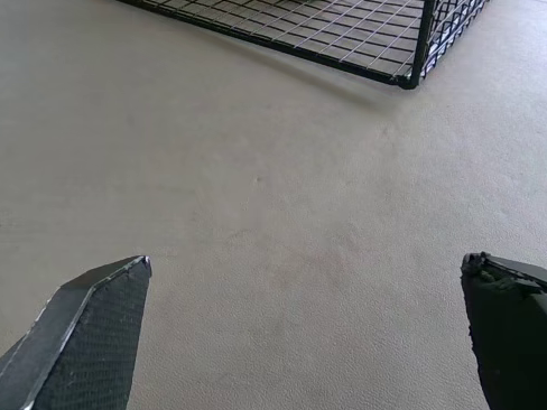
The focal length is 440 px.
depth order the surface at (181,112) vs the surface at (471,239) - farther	surface at (181,112)
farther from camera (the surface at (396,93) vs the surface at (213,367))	surface at (396,93)
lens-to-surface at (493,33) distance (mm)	284
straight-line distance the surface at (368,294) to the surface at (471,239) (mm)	47
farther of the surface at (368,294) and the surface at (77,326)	surface at (368,294)
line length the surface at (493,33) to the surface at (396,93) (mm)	105
